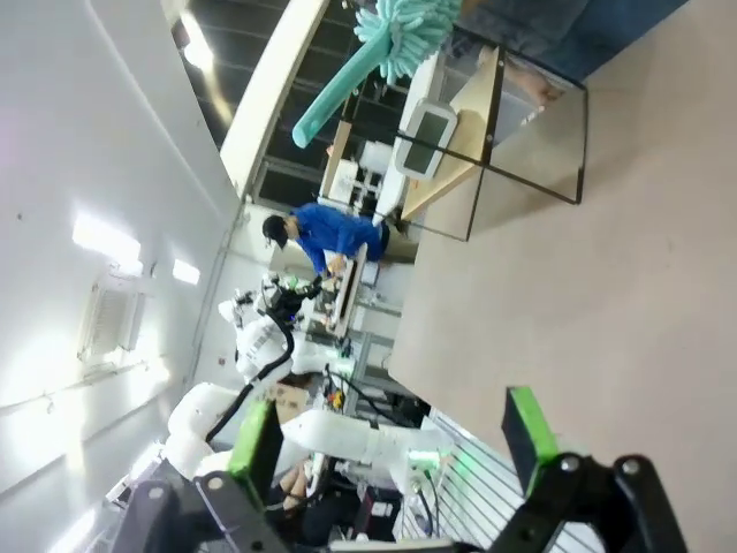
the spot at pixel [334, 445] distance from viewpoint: 43.6in
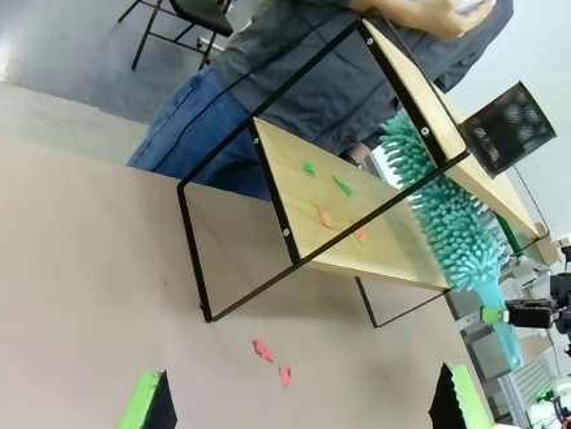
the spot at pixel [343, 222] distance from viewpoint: 23.3in
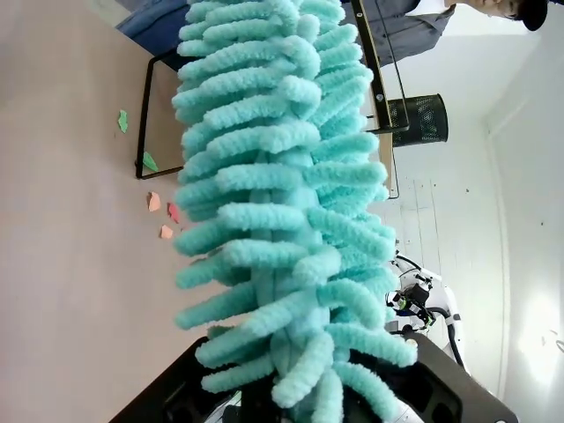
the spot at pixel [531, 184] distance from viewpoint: 93.2in
